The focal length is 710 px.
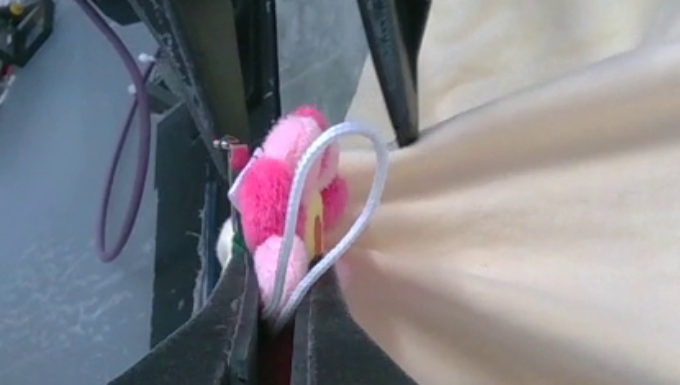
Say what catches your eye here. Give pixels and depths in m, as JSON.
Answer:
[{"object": "brooch", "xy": [287, 194], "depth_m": 0.132}]

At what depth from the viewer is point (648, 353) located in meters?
0.237

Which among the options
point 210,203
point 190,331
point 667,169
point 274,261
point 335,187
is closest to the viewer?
point 190,331

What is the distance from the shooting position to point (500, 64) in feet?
1.159

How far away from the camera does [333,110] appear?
1.418 ft

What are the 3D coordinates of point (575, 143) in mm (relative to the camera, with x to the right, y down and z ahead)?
(87, -18, 267)

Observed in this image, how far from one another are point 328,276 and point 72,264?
501 mm

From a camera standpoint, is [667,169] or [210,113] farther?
[667,169]

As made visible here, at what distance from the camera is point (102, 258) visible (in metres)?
0.545

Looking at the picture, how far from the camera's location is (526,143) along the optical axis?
270 millimetres

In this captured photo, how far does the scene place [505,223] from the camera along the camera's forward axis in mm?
272

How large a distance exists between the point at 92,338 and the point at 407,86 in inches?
16.00

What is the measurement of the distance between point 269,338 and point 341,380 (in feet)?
0.058

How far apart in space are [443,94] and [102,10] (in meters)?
0.264

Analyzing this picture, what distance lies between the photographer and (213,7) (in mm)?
215

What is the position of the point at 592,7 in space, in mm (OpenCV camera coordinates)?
(116, -85, 329)

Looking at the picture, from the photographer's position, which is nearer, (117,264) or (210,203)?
(210,203)

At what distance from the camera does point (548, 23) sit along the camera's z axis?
1.127ft
